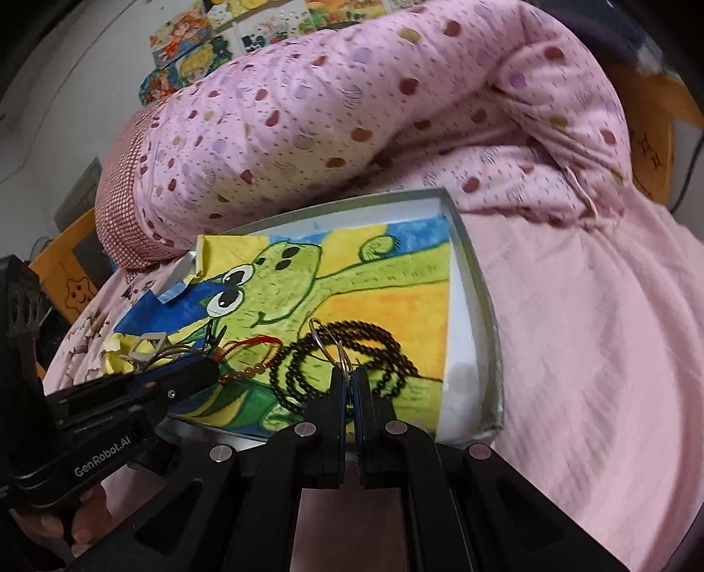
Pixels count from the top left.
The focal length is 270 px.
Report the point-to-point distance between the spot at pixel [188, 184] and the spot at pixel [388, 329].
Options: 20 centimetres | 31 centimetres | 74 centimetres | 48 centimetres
31 centimetres

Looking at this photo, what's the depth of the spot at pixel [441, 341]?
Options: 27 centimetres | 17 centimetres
17 centimetres

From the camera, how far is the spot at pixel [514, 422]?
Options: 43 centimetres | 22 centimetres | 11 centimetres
11 centimetres

